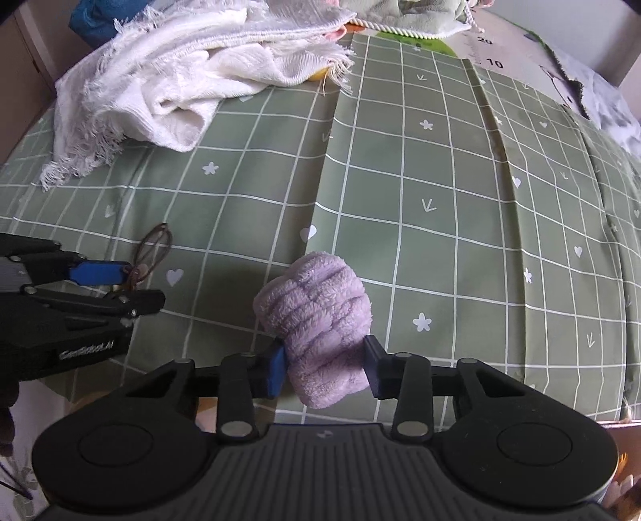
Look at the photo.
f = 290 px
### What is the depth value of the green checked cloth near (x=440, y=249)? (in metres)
About 0.217 m

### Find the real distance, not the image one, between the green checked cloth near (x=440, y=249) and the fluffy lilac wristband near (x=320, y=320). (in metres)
About 0.131 m

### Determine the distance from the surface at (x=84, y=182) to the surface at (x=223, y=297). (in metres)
About 0.208 m

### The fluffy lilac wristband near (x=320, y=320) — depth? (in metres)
About 0.130 m

